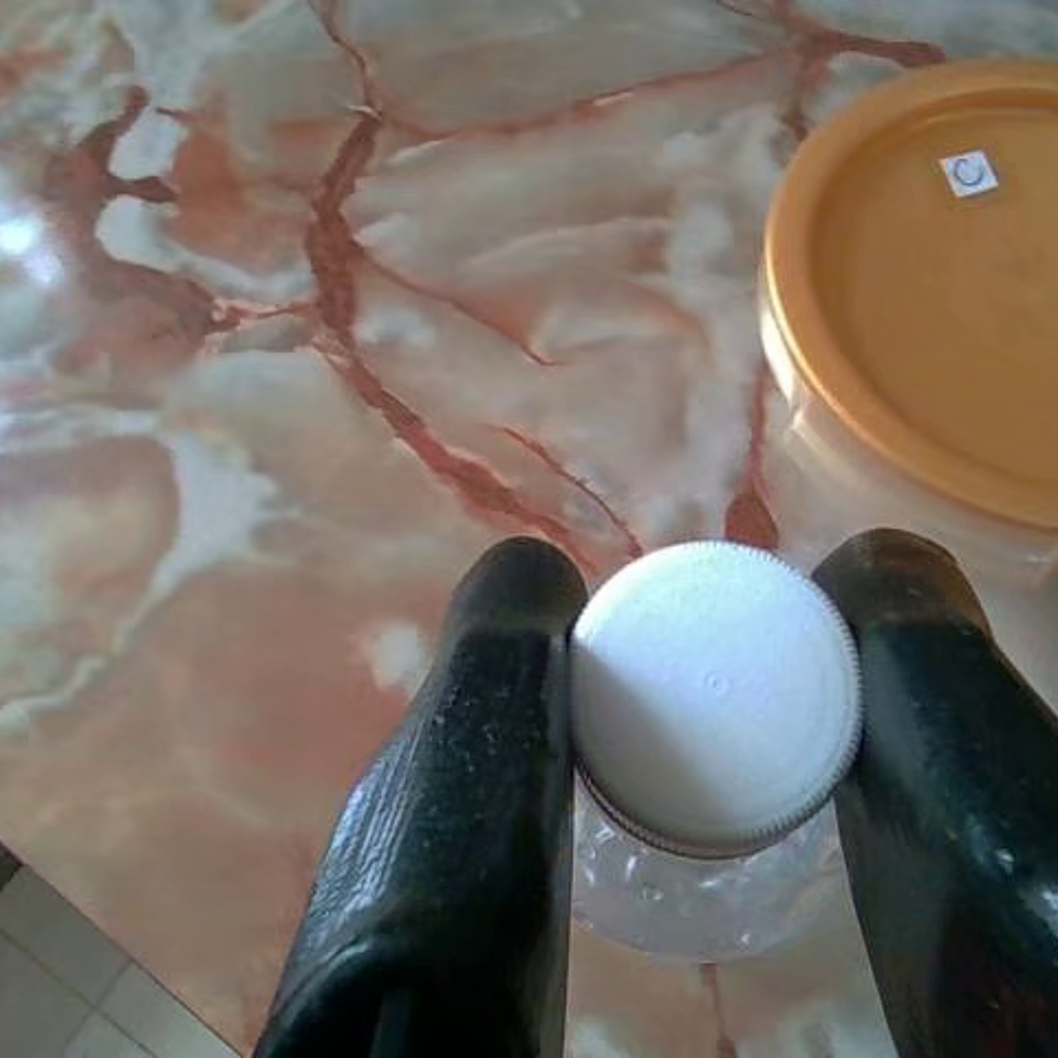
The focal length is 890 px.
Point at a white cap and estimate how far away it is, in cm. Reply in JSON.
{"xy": [713, 662], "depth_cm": 8.0}
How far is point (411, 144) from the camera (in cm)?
29.5
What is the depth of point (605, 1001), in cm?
19.4
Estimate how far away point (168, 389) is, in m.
0.258
